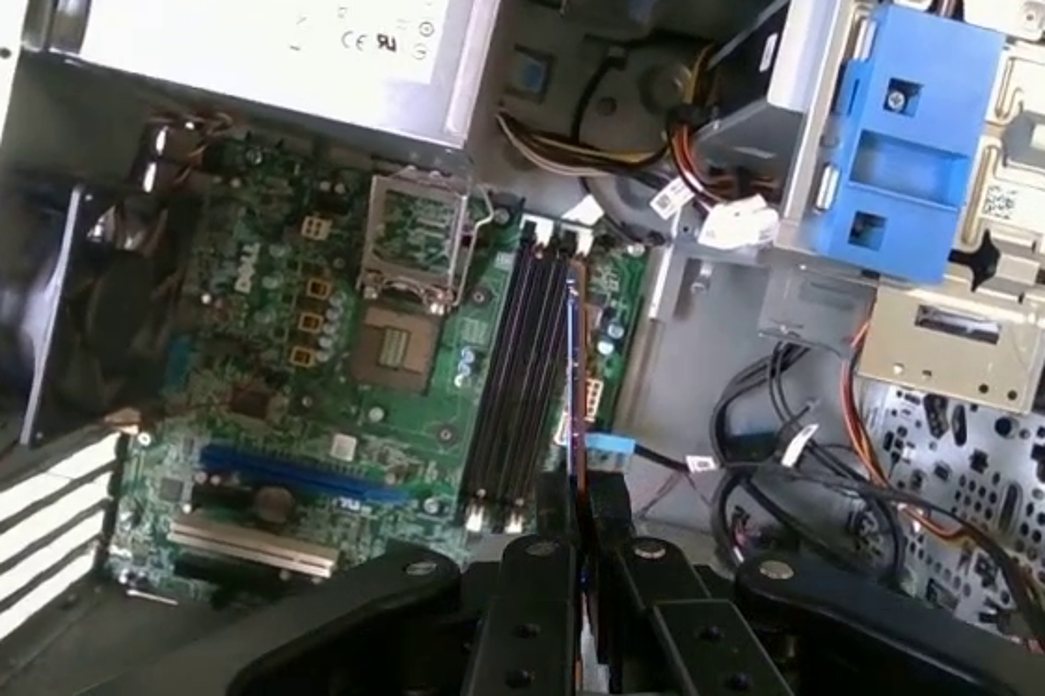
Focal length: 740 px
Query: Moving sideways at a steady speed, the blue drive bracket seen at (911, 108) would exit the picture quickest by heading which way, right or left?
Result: Right
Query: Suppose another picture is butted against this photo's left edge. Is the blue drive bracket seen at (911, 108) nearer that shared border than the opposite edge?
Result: No
